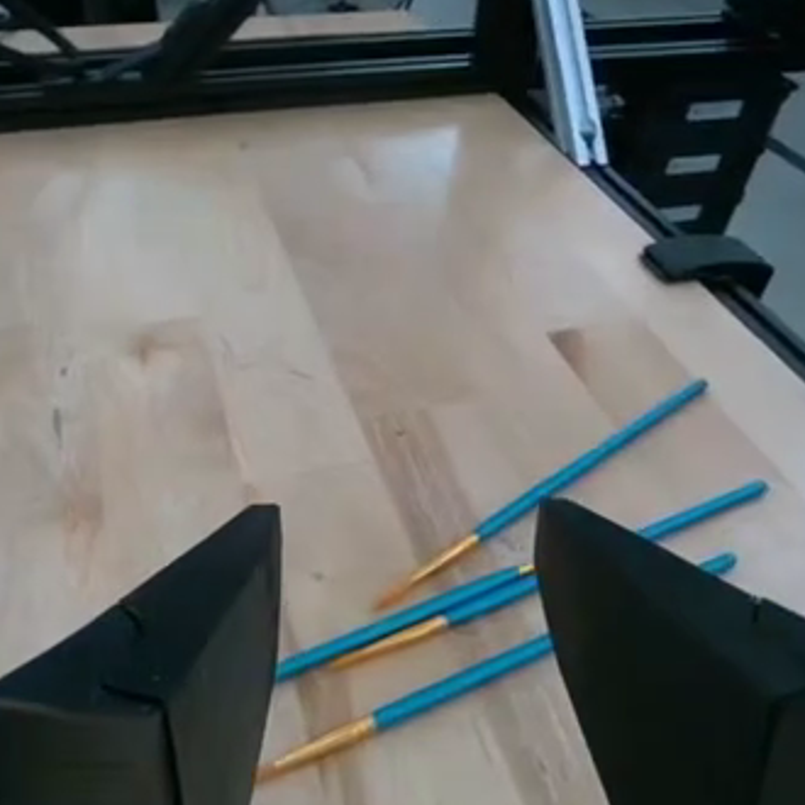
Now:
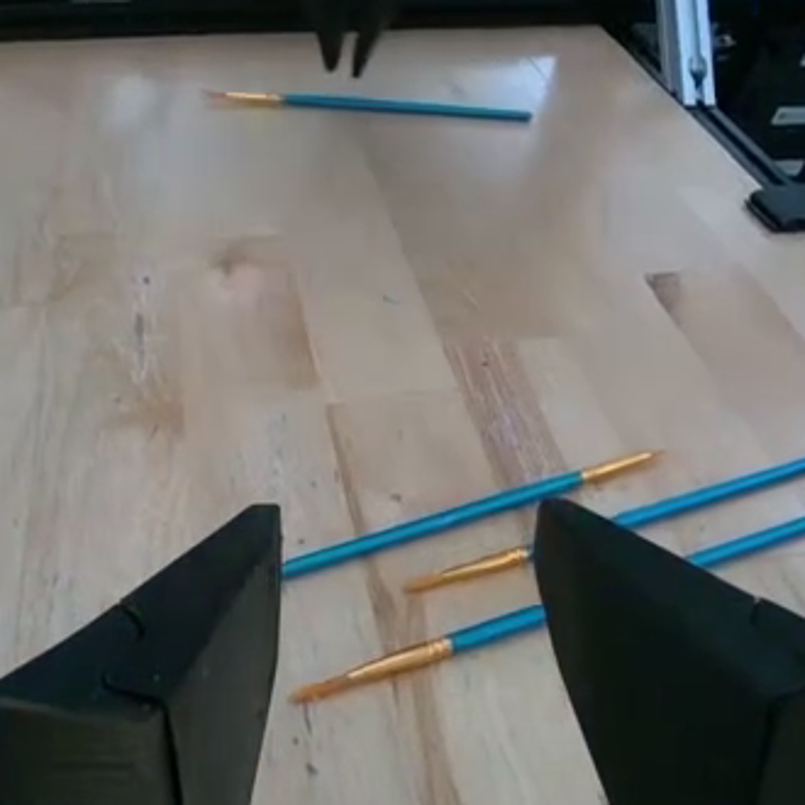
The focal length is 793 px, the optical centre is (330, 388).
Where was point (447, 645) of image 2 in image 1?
[371, 723]
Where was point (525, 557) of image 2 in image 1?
[446, 624]
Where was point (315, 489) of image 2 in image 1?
hidden
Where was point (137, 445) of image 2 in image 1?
[57, 542]
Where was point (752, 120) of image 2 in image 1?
[648, 171]
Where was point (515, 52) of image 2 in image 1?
[419, 124]
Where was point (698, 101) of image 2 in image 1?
[592, 160]
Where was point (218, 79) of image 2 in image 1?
[131, 166]
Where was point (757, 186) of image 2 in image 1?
[650, 240]
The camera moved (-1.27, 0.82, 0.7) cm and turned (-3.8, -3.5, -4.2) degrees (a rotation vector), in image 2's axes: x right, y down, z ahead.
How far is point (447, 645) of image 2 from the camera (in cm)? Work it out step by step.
Same point in image 1: (371, 723)
Lens distortion: small
With the camera's turn undone = (371, 723) rotated by (3.8, 3.5, 4.2) degrees = (396, 668)
Disparity in x = 396 - 447 = -51 px
Pixels from centre = 396 - 330 = 66 px
Depth = (focal length * move right - pixels from centre * move ahead) / disparity = (793 * (-1.27) - 66 * 0.7) / (-51) = (-1007.11 - 46.2) / (-51) = -1053.31 / (-51) = 20.7 cm
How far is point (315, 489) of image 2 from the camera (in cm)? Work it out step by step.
Same point in image 1: hidden, so can't triangulate
Depth ~ 24.0 cm
